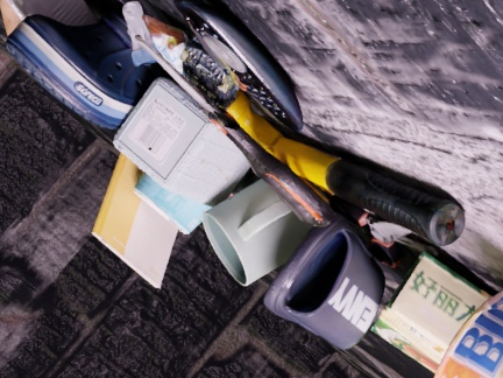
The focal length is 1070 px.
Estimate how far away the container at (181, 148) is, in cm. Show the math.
Edges: (134, 106), (231, 189)
Actual span across the view ~ 11.9 cm
Apparent span = sqrt((231 - 134)**2 + (189 - 106)**2) = 128 px
Depth = focal length * actual span / apparent span = 1070 * 11.9 / 128 = 99.5 cm
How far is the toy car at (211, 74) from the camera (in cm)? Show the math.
Edges: (185, 44), (235, 99)
Actual span across the view ~ 6.1 cm
Apparent span = sqrt((235 - 185)**2 + (99 - 44)**2) = 74 px
Depth = focal length * actual span / apparent span = 1070 * 6.1 / 74 = 88.2 cm
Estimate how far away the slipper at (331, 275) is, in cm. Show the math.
Edges: (356, 226), (299, 325)
Actual span across the view ~ 11.0 cm
Apparent span = sqrt((356 - 299)**2 + (325 - 226)**2) = 114 px
Depth = focal length * actual span / apparent span = 1070 * 11.0 / 114 = 103.2 cm
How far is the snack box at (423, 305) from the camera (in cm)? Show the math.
Edges: (455, 274), (402, 351)
Actual span across the view ~ 8.6 cm
Apparent span = sqrt((455 - 402)**2 + (351 - 274)**2) = 93 px
Depth = focal length * actual span / apparent span = 1070 * 8.6 / 93 = 98.9 cm
